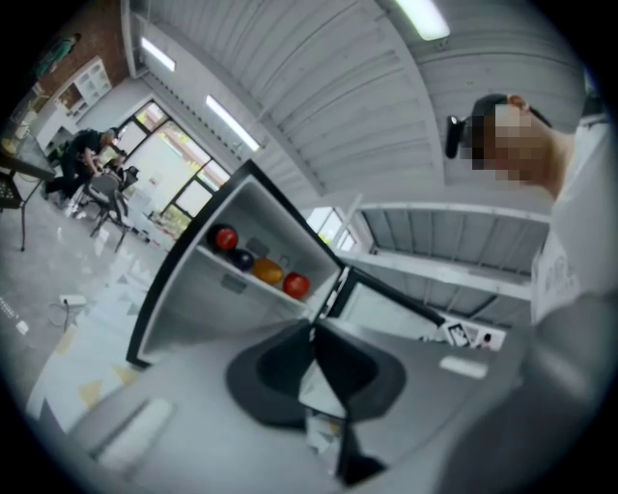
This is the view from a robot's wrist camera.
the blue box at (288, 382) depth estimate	blue box not found
